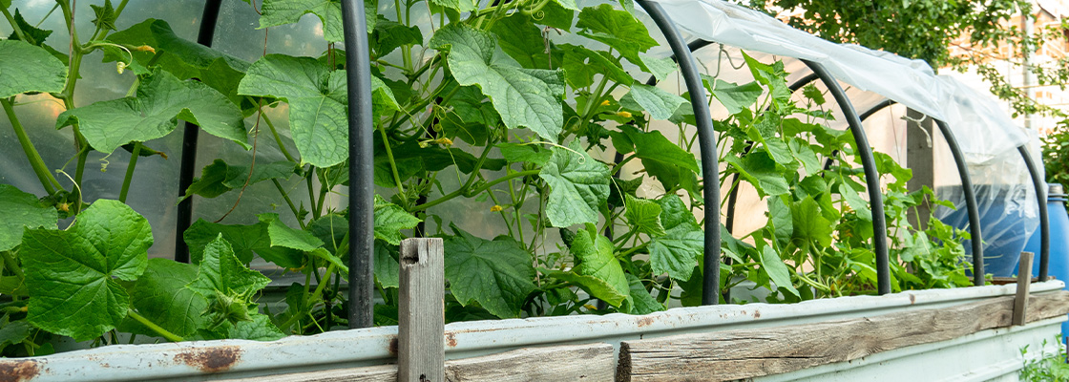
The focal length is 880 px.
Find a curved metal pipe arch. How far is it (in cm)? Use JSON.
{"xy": [869, 176], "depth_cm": 239.3}
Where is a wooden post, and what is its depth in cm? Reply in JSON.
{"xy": [919, 161], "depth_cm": 426.7}
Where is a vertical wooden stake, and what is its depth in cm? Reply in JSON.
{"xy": [1022, 289], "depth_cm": 291.7}
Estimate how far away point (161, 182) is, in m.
2.233
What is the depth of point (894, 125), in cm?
420.7
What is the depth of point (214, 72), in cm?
176.6
